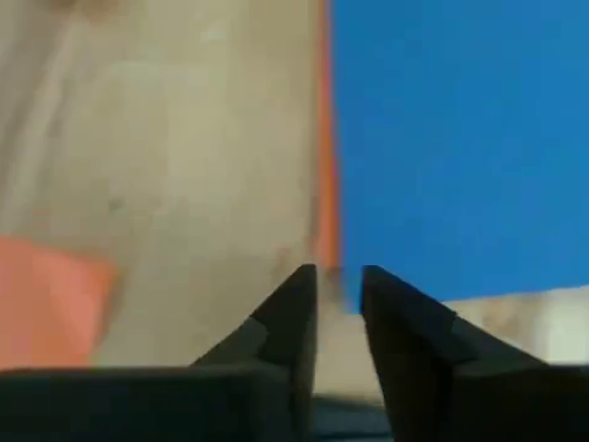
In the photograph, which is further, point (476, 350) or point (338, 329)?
point (338, 329)

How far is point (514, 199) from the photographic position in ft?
0.613

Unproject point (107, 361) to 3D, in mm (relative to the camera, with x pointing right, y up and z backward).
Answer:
(-59, -44, -127)

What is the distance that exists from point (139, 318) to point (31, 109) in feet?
0.238

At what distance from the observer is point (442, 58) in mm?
176

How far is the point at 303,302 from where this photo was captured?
80 millimetres

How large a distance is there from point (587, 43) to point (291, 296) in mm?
229

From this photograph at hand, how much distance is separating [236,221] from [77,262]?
2.03 inches

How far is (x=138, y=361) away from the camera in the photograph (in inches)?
5.11

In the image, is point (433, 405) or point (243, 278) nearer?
point (433, 405)

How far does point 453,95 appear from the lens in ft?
0.582

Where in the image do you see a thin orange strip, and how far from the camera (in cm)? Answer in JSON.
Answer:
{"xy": [328, 184], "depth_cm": 15.5}

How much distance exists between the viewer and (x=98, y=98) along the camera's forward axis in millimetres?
129

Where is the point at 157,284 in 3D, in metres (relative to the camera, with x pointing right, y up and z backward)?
(-0.045, -0.021, -0.133)

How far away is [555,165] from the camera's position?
19.6 centimetres

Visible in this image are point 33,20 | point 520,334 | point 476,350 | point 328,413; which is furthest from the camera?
point 520,334

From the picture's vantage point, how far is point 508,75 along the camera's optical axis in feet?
0.620

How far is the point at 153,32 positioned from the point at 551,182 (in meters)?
0.191
